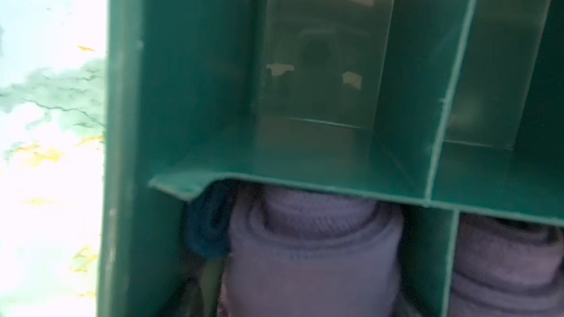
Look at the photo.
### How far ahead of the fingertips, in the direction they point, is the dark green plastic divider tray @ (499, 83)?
Roughly 5.9 centimeters.

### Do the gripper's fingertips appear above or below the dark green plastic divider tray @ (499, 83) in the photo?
Below.

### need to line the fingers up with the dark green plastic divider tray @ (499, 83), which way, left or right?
Right.

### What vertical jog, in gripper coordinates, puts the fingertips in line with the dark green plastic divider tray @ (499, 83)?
Up 4.2 centimeters.

